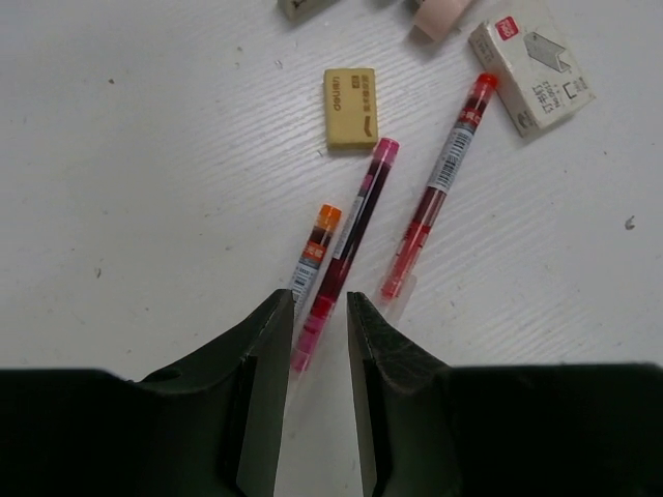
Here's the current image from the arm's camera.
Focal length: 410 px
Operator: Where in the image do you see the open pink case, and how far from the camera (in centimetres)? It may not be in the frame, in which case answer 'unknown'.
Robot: unknown
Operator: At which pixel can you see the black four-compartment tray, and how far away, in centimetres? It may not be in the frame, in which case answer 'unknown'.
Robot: unknown
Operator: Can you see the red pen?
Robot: Yep
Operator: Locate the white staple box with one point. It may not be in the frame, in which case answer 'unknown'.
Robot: (531,64)
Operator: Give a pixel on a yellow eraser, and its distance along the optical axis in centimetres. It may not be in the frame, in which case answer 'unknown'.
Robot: (350,107), 17.3 cm
